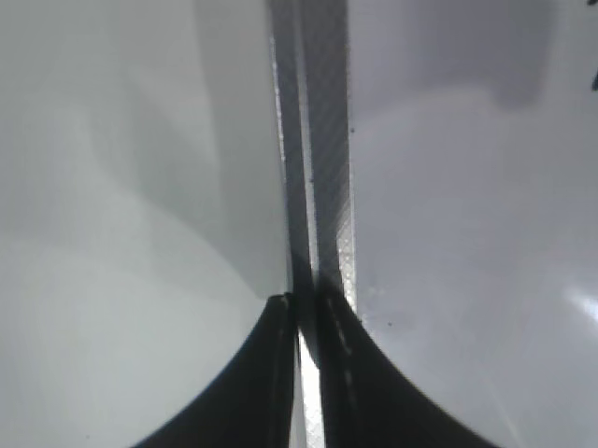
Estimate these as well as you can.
1. Depth estimate for the spot at pixel (282, 378), please. Give it in centimetres. Tell me briefly.
Looks like 8.1 centimeters.
2. Camera-to-spot at pixel (480, 372) range in centimetres? Tell me briefly.
13.8 centimeters, roughly.
3. Let me check the distance from the spot at pixel (480, 372) to the spot at pixel (299, 209). Give it in centimetres. Tell me briefly.
The distance is about 7.6 centimeters.
4. Give the 3D distance separating the spot at pixel (175, 152) and the spot at pixel (399, 39). Give it in centimetres. Tell me briefly.
Best guess: 5.8 centimeters.
5. What is the depth value of the spot at pixel (299, 209) in centimetres? Tell me briefly.
Maybe 11.5 centimeters.
6. I need to know which of the spot at pixel (434, 260) and the spot at pixel (399, 39) is farther from the camera. Tell me briefly.
That would be the spot at pixel (434, 260).
7. What depth does the camera see the spot at pixel (175, 152) at in centimetres? Tell me briefly.
That's 11.2 centimeters.
